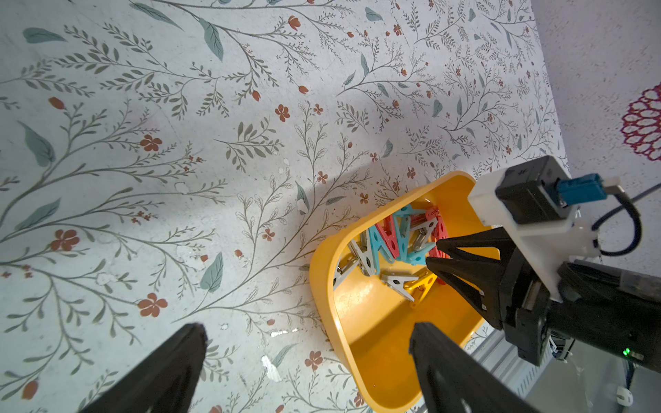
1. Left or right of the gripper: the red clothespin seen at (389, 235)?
My answer: right.
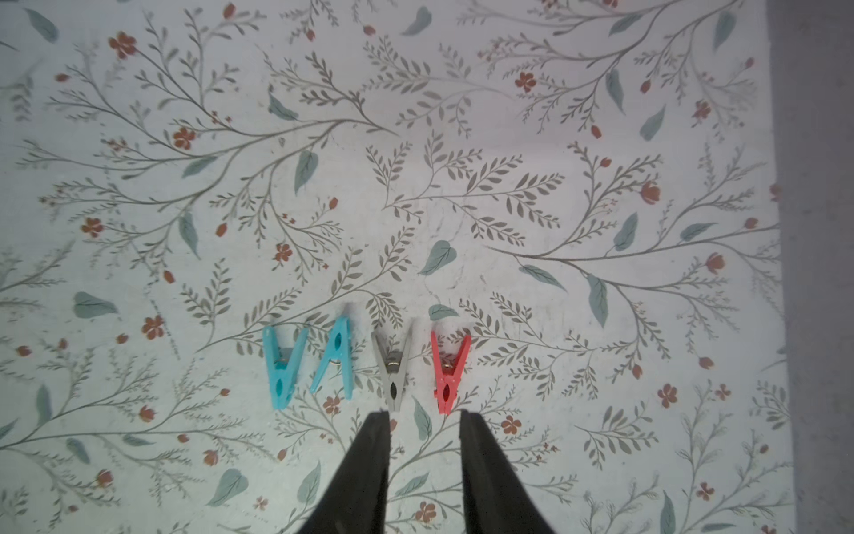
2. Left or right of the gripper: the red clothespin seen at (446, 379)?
My answer: right.
